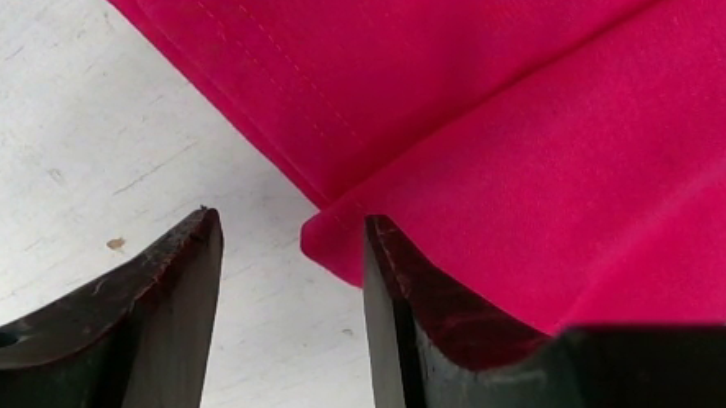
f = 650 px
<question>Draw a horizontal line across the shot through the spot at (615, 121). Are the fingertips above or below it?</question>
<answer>below</answer>
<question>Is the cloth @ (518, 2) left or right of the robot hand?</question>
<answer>right</answer>
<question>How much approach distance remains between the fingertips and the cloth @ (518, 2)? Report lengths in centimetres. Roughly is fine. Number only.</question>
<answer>3</answer>
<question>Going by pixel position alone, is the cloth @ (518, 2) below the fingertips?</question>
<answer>no</answer>
